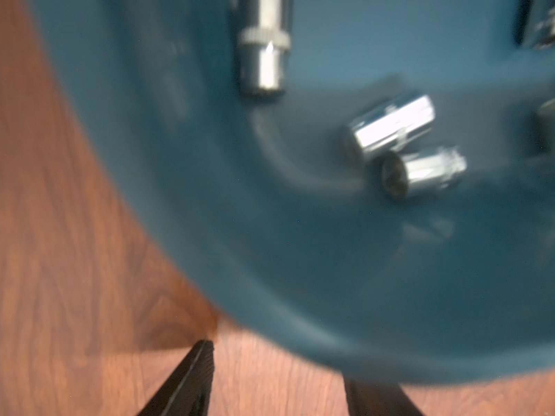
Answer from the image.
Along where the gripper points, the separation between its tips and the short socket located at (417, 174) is 1.1 cm.
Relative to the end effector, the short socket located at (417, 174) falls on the right.
